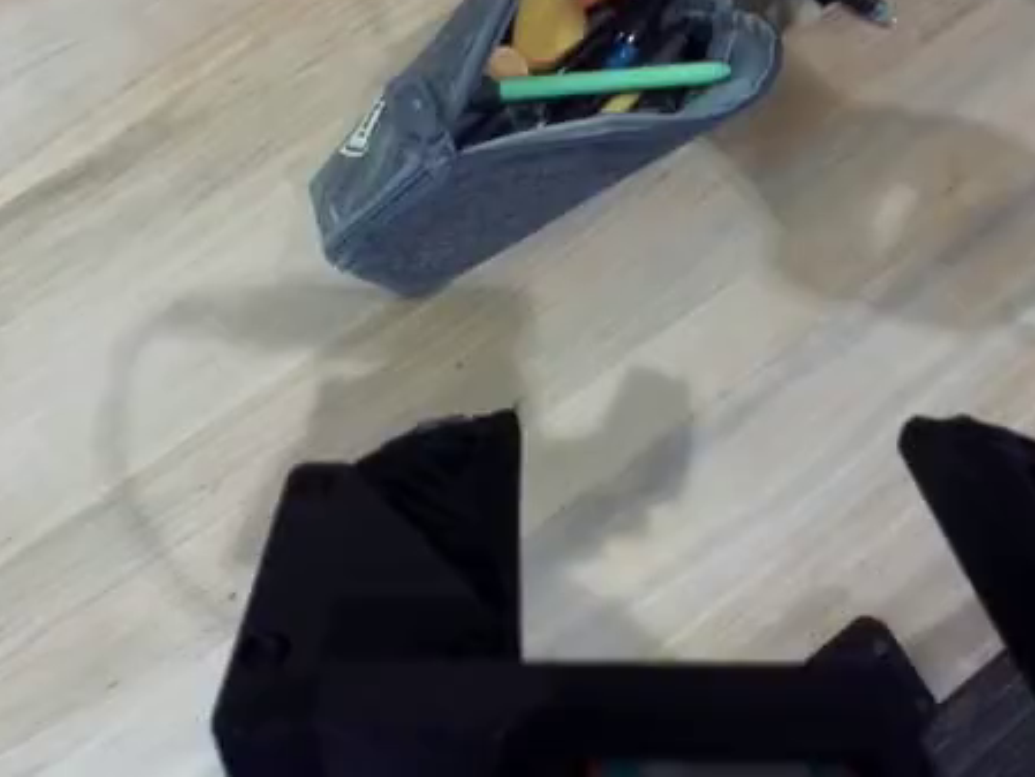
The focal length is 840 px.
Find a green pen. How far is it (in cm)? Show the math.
Location: (616, 79)
Edges: (498, 92), (730, 71)
Size in pixels = sqrt((730 - 498)^2 + (92 - 71)^2) = 233 px
True size: about 11.1 cm
Distance from the camera = focal length * true size / size in pixels = 840 * 11.1 / 233 = 40.0 cm
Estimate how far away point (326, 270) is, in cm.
41.6
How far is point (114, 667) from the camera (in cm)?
40.1
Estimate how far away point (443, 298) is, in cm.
42.6
